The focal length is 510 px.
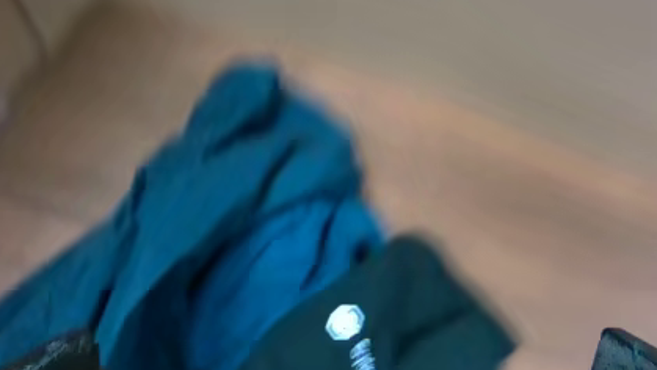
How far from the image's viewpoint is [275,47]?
0.61 m

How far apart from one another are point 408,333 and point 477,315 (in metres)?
0.07

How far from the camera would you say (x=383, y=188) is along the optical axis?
544mm

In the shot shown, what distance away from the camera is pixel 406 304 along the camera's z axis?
422 mm

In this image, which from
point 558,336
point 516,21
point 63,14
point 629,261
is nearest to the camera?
point 516,21

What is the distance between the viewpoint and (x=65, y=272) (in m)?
0.46

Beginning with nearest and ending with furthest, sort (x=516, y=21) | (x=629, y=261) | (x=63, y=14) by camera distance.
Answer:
(x=516, y=21)
(x=629, y=261)
(x=63, y=14)

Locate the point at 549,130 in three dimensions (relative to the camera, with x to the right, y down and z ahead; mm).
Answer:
(251, -61, 564)

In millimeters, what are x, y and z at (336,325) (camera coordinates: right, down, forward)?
(6, 108, 397)

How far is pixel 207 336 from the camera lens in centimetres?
41.2

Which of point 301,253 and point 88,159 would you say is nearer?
point 301,253

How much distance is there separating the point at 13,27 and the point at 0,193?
171mm

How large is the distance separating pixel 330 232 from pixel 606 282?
1.004 feet

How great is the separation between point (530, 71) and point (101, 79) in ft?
1.52

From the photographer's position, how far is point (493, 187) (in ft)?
1.83

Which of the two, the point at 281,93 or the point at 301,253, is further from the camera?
the point at 281,93

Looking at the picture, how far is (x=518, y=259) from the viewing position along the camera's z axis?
1.709 ft

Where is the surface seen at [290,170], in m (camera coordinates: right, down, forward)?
(-0.032, -0.013, 0.444)

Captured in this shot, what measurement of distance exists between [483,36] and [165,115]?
34.4 cm

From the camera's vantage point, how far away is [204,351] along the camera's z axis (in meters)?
0.41

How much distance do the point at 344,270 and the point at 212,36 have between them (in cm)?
35.6

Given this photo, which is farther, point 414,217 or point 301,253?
point 414,217

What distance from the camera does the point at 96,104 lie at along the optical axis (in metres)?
0.56
